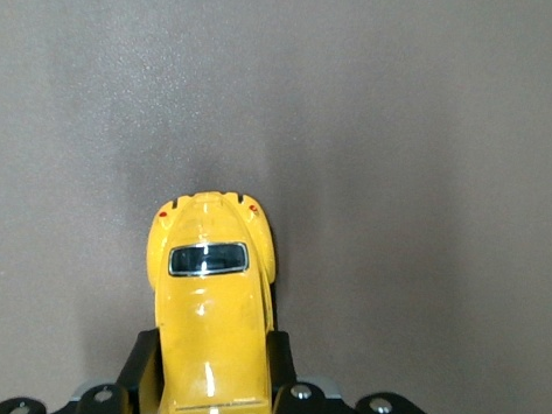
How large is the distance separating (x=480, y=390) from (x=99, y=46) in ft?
0.684

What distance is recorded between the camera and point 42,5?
164 mm

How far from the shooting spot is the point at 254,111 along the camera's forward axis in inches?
6.94

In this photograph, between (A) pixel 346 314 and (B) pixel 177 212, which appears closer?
(B) pixel 177 212

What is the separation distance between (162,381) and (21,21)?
14.5 centimetres

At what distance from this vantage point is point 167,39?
0.170 meters

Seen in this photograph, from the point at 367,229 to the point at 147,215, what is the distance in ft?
0.288

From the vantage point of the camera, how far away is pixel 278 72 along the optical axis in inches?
6.91

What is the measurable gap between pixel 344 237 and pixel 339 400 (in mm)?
72

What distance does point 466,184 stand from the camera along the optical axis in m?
0.187

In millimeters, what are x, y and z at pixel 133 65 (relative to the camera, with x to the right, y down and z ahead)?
(-55, -55, 170)

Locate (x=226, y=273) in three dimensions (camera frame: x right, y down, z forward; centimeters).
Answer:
(-1.6, 2.2, 15.0)

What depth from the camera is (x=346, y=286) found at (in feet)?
0.612

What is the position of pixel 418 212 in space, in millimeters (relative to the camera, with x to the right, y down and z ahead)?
(57, 2, 186)

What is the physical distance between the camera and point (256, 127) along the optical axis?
0.177 meters

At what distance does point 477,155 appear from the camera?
0.611 feet

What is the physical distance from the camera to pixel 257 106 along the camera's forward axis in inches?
6.94

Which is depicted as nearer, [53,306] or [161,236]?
[161,236]

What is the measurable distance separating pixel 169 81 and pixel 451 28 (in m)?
0.113

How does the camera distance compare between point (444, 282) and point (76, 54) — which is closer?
point (76, 54)
